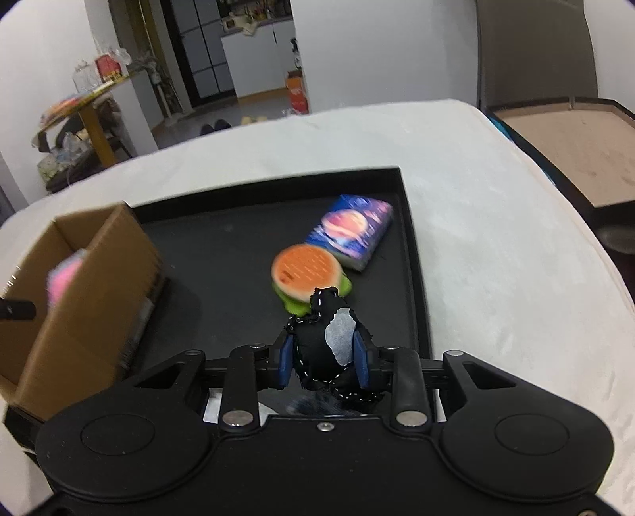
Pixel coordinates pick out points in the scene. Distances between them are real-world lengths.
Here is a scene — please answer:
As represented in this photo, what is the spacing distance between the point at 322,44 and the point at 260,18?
144.0 cm

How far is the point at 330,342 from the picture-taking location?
0.12 meters

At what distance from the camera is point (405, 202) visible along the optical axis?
22.7 centimetres

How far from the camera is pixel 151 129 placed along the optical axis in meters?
2.21

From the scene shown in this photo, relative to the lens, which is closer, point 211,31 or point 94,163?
point 94,163

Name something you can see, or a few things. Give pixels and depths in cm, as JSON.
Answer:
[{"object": "box", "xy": [79, 286], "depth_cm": 14.8}, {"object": "blue tissue pack", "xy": [349, 230], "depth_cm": 22.6}, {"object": "black tray", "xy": [222, 254], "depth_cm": 26.5}, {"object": "burger toy", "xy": [306, 274], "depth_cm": 19.7}]

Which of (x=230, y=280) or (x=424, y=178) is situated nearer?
(x=230, y=280)

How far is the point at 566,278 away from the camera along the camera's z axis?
0.579ft

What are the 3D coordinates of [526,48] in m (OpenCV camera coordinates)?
(0.422, -0.440, 0.379)

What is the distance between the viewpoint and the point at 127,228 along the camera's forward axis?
198 millimetres

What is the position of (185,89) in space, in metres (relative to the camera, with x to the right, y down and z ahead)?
(-1.383, -1.726, 2.393)

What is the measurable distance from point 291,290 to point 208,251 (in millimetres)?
123

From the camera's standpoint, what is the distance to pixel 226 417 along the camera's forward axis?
0.06 meters

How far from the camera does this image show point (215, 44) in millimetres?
2118

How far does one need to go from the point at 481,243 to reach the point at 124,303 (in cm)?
28.7

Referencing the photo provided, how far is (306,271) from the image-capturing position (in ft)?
0.65

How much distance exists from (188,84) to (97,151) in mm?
2067

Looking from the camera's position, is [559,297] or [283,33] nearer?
[559,297]
